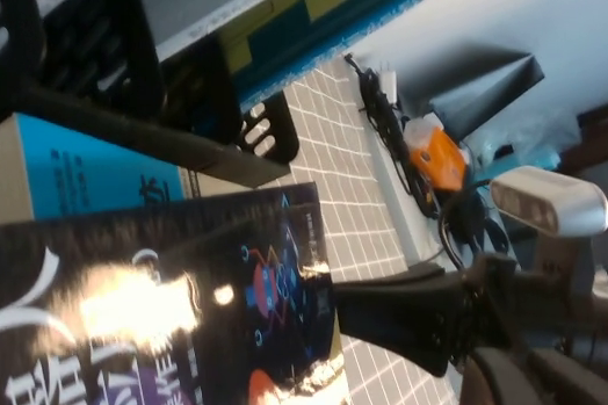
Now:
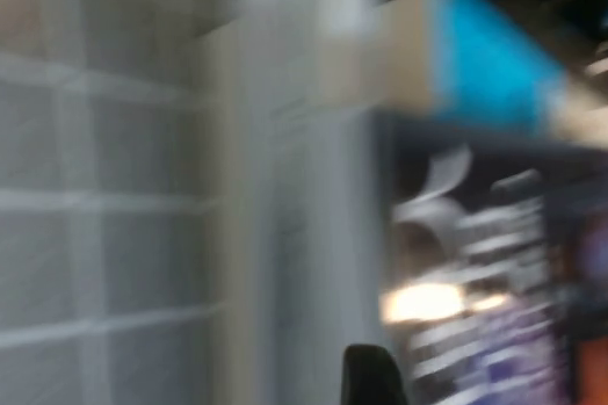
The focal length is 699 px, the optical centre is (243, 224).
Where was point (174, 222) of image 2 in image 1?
out of view
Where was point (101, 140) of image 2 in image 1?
out of view
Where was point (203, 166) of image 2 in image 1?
out of view
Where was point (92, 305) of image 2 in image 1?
out of view
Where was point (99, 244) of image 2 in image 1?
out of view
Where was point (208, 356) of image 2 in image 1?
out of view
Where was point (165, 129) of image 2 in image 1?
out of view
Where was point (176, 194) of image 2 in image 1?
out of view
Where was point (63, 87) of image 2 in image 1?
out of view
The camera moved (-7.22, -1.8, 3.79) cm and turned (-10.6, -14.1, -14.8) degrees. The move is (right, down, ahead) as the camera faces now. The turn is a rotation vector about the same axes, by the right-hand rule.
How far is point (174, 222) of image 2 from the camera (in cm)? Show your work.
Match in image 1: out of view, so can't triangulate
Depth ≈ 24.4 cm
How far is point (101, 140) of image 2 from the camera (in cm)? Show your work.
Match in image 1: out of view, so can't triangulate
Depth ≈ 22.3 cm
